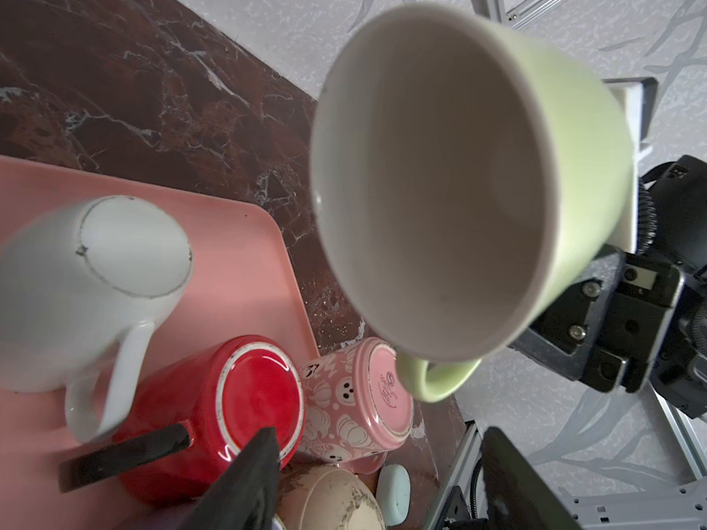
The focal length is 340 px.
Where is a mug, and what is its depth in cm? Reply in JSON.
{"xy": [65, 303], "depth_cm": 14.7}
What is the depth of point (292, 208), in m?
0.476
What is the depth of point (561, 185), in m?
0.061
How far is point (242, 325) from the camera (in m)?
0.324
